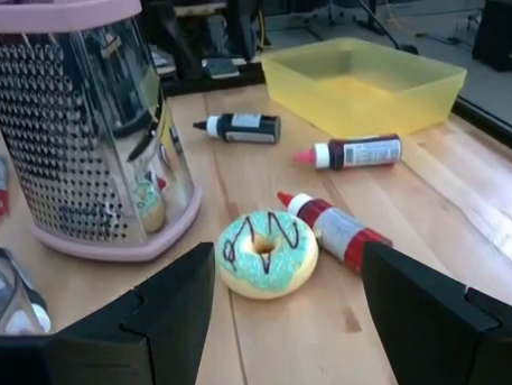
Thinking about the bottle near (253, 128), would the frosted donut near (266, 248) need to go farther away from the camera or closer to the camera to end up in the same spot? farther
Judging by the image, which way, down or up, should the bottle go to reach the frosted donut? down
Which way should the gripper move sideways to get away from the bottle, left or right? right
